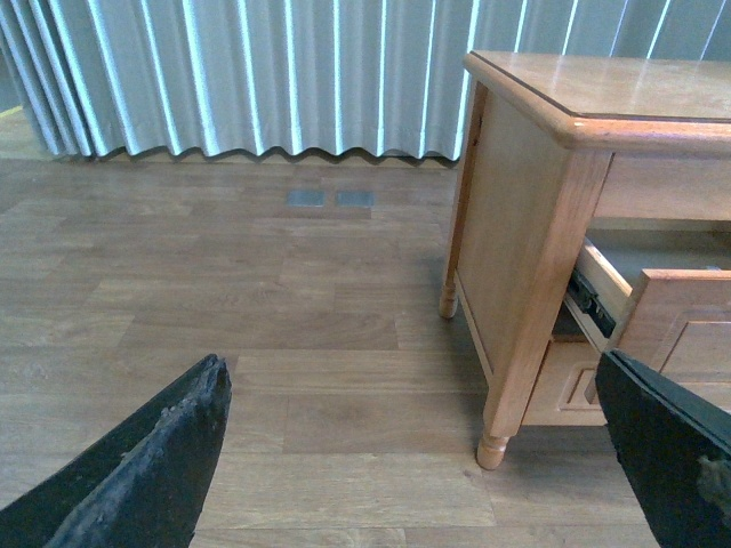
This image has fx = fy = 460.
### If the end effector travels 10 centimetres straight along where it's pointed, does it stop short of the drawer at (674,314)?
yes

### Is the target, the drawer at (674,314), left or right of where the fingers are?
right

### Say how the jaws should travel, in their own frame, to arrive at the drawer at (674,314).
23.7 centimetres right / 13.7 centimetres down / 21.9 centimetres forward

